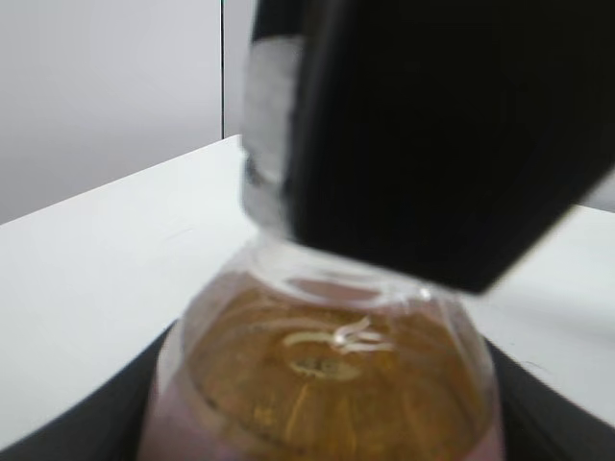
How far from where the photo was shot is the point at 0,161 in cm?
51.4

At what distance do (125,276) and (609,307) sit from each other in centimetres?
39.0

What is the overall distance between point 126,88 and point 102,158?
97 millimetres

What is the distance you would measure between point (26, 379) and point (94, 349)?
4.0cm

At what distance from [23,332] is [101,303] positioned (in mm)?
51

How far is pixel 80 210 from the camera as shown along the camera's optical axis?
1.551 feet

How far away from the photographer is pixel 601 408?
0.291 metres

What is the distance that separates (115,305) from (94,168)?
0.329 metres

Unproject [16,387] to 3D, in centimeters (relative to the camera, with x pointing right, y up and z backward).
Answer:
(-16.9, -10.0, -27.7)

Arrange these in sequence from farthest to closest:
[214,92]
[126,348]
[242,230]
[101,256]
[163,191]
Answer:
[214,92] > [163,191] > [242,230] > [101,256] > [126,348]

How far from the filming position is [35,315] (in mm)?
333

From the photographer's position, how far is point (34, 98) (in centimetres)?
52.7

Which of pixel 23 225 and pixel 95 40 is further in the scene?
pixel 95 40

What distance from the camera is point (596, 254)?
0.459 m

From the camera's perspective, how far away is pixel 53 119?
1.816ft

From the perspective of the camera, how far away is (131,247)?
0.420m

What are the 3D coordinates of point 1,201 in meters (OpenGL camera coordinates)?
(-0.336, 0.015, -0.524)

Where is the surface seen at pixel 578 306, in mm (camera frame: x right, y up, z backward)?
(218, -74, -384)

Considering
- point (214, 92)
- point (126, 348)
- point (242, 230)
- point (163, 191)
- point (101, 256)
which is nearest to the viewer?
point (126, 348)

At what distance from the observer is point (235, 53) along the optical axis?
0.726 meters

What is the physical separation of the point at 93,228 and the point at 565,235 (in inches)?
18.37

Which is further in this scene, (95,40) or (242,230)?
(95,40)

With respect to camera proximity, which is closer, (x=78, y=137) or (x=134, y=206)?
(x=134, y=206)
